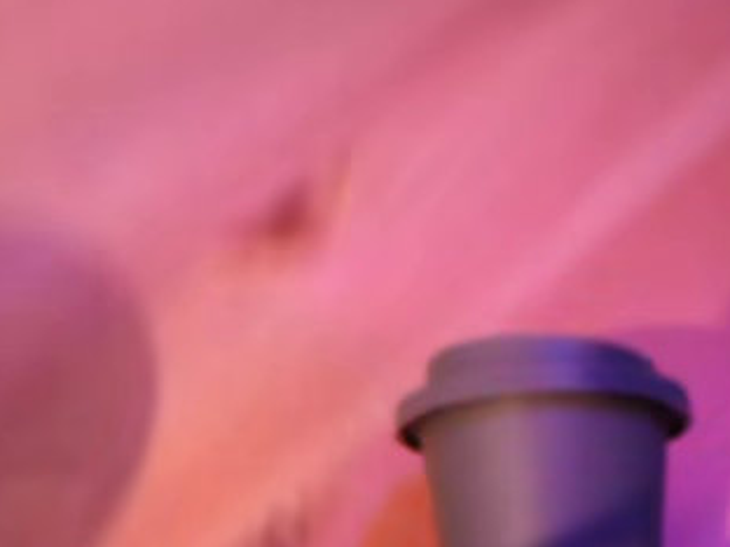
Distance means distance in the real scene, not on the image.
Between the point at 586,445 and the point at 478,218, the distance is 3.1 inches.
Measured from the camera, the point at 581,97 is 7.5 inches away.
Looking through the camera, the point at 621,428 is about 4.2 inches away.
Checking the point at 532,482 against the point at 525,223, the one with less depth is the point at 532,482.
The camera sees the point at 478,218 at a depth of 7.0 inches.
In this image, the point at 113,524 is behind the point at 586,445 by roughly 2.0 inches.
